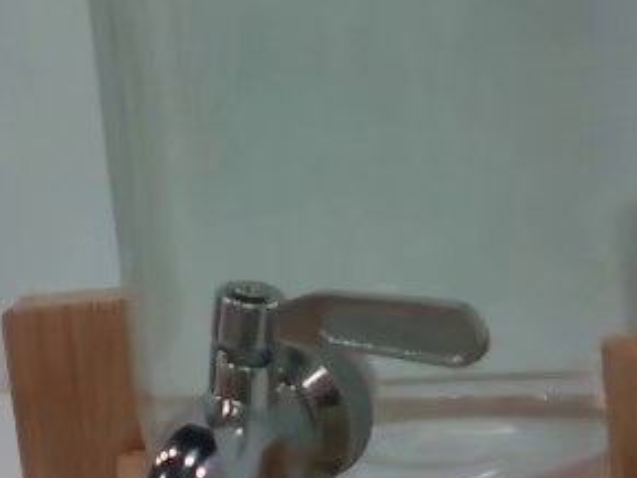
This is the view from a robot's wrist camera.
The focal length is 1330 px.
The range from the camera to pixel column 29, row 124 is 70.2 centimetres.
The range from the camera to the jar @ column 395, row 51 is 28.1 centimetres.
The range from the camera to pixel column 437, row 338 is 23.3 centimetres.
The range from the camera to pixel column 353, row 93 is 28.4 centimetres.
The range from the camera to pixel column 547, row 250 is 28.8 centimetres.
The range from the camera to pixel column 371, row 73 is 28.2 centimetres.
